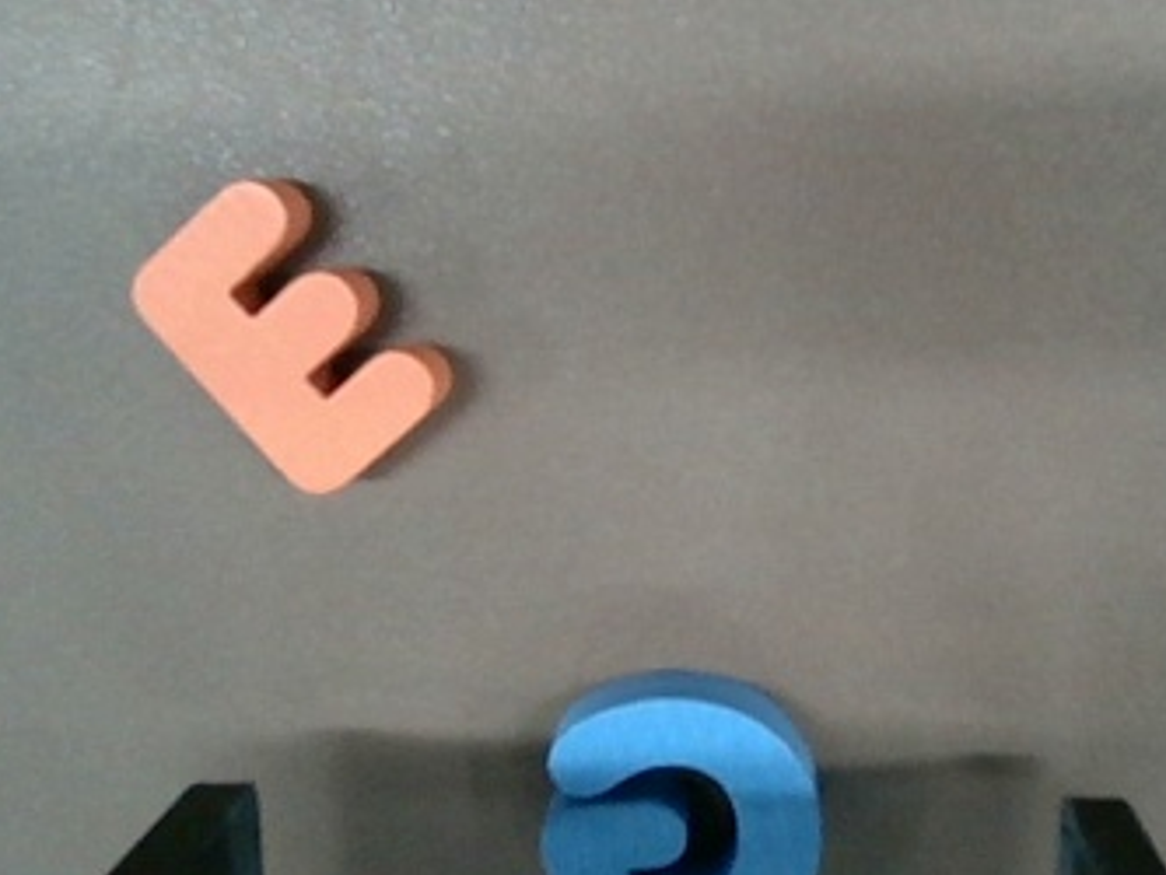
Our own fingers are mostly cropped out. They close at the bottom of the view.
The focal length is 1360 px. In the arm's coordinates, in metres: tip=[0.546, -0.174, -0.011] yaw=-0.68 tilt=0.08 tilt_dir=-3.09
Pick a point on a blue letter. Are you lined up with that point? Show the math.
Blue letter: at (684, 813)
Where the gripper would land: (661, 860)
Error right in the image ~ 0.004 m
Error up in the image ~ 0.011 m
Image right, in the arm's axes = (cos(yaw), sin(yaw)) = (cos(-0.68), sin(-0.68)) = (0.778, -0.629)
Image up, in the arm's axes = (-sin(yaw), cos(yaw)) = (0.629, 0.778)
Move = error right * image right + error up * image up = 0.004 * (0.778, -0.629) + 0.011 * (0.629, 0.778) = (0.010, 0.006) m
New position = tip + move = (0.546, -0.174) + (0.010, 0.006) = (0.556, -0.168) m
Length of the move = sqrt(0.010**2 + 0.006**2) = 0.012 m
Lined up (within 0.02 m)? 0.012 < 0.02, so yes
